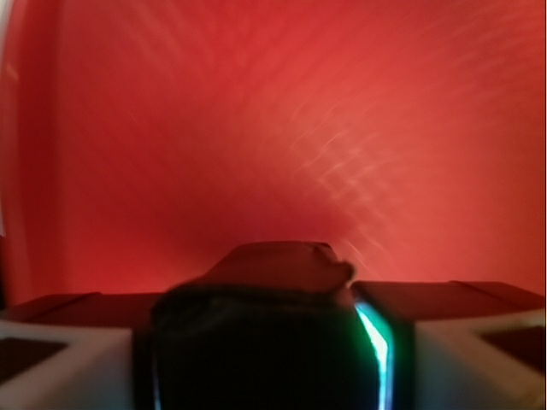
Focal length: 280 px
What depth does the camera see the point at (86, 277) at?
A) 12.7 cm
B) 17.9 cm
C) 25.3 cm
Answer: A) 12.7 cm
